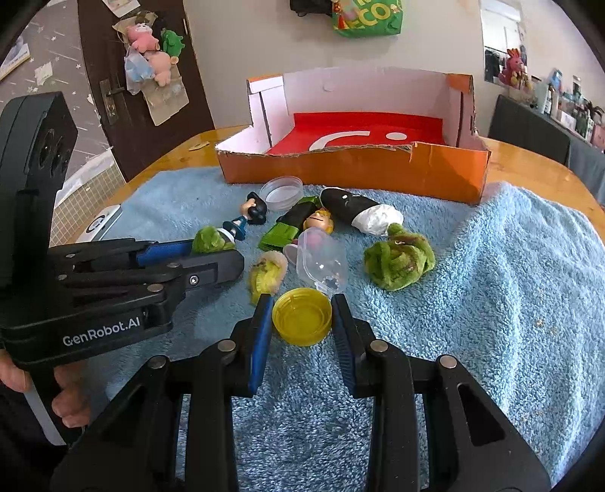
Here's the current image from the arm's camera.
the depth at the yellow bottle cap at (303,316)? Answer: 11.3 centimetres or so.
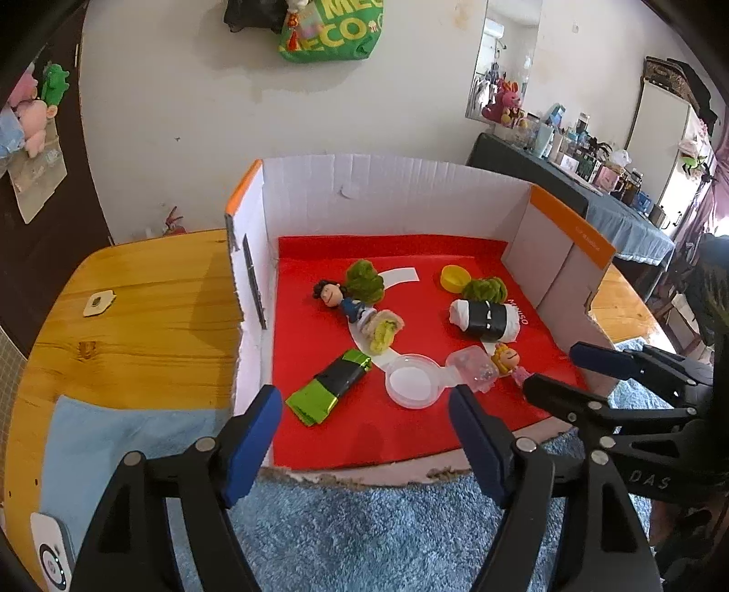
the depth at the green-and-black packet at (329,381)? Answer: 17.3 centimetres or so.
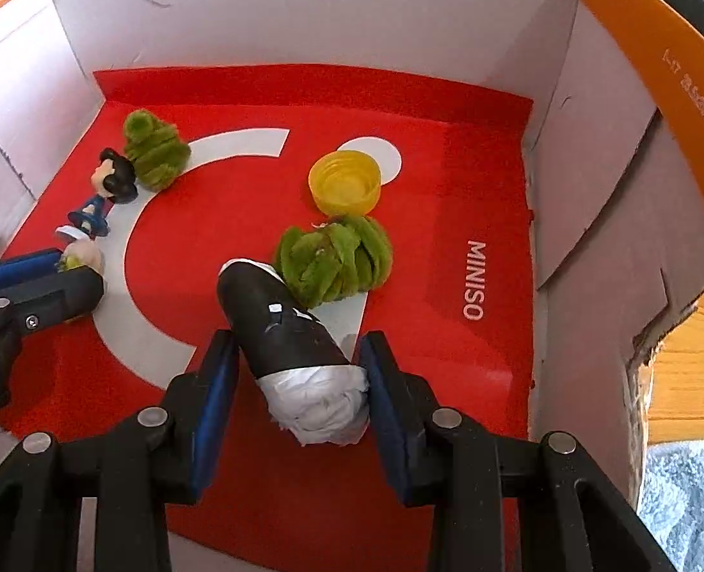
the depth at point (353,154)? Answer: 16.5 centimetres or so.
